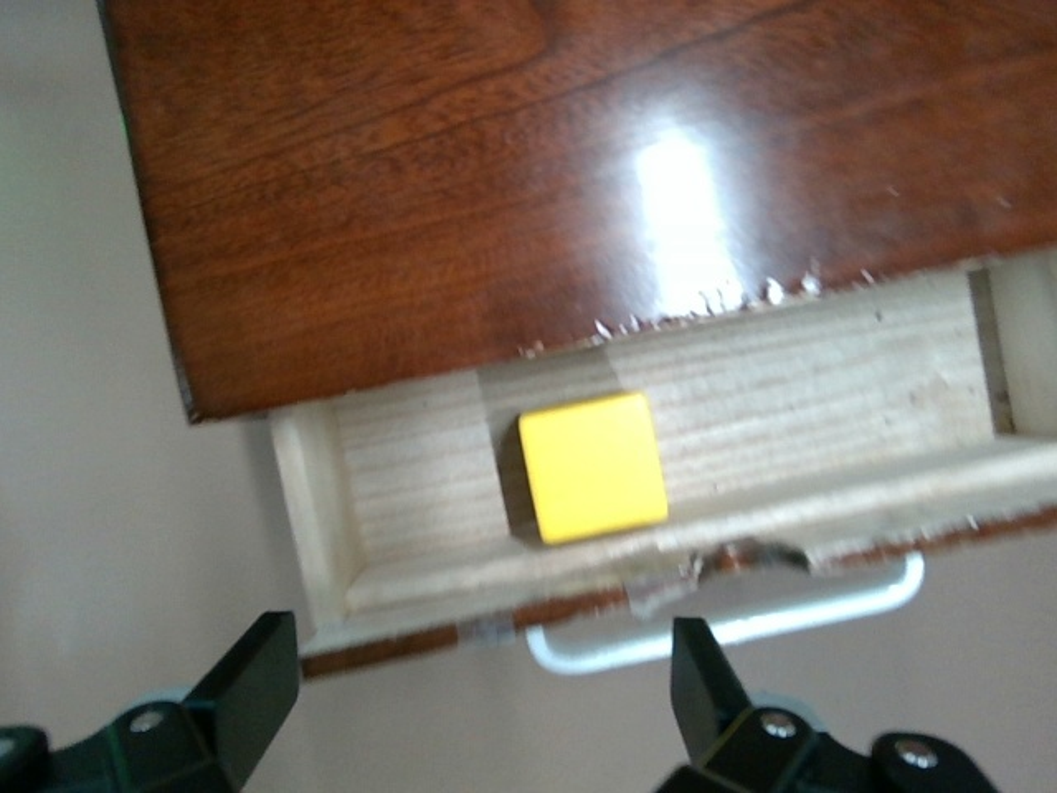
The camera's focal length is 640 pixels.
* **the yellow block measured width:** 5 cm
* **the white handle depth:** 27 cm
